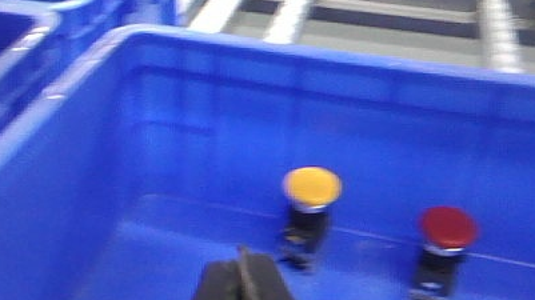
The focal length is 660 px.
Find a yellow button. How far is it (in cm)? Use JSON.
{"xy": [314, 187], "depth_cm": 48.5}
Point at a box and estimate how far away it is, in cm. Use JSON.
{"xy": [366, 71], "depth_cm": 47.4}
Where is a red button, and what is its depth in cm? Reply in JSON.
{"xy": [446, 228], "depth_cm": 45.4}
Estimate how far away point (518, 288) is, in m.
0.509
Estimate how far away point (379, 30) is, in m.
1.121
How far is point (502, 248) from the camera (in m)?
0.527
